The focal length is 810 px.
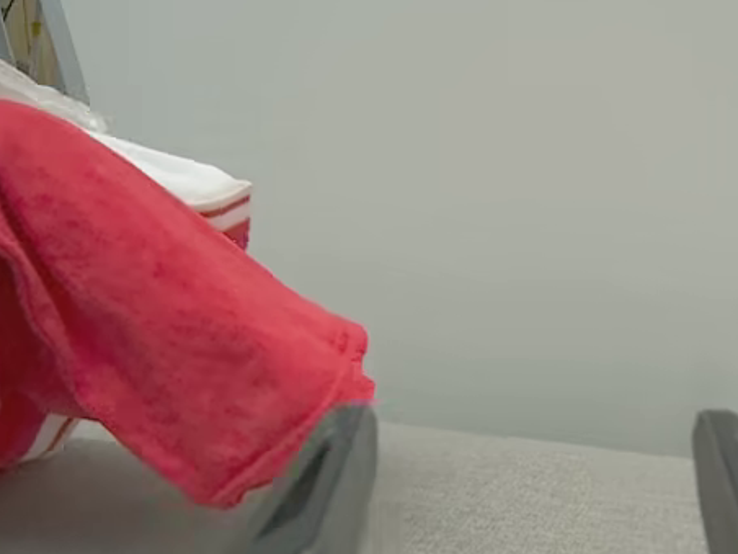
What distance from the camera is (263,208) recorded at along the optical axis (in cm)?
73.0

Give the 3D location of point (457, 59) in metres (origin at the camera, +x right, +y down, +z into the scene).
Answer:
(0.064, -0.152, 0.578)

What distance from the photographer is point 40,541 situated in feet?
1.258

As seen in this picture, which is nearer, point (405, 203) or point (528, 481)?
point (528, 481)

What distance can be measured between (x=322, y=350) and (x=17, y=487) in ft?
0.727

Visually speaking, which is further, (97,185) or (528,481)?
(528,481)

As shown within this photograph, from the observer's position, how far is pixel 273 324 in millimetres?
304

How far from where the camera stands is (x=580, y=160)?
549mm

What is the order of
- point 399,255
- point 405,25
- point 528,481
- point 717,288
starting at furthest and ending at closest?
point 399,255 > point 405,25 > point 717,288 > point 528,481

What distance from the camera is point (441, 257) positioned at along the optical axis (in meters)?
0.642

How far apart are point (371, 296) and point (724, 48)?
0.346 m

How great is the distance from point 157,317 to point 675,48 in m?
0.365

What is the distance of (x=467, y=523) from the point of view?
1.122 feet

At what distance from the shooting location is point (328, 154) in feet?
2.199

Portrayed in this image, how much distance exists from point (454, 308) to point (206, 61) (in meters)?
0.288

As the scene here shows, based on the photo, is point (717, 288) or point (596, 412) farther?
point (596, 412)

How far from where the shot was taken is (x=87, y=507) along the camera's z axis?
405 millimetres

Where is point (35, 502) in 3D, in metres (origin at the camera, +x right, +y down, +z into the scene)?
(-0.164, 0.113, 0.420)

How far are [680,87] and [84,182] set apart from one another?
0.366m

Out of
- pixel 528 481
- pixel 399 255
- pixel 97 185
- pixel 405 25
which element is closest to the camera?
pixel 97 185

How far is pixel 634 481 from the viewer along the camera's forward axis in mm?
364

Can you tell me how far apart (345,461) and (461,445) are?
1.119 feet

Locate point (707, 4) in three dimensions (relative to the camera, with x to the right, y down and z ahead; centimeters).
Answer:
(20.4, -16.5, 47.2)
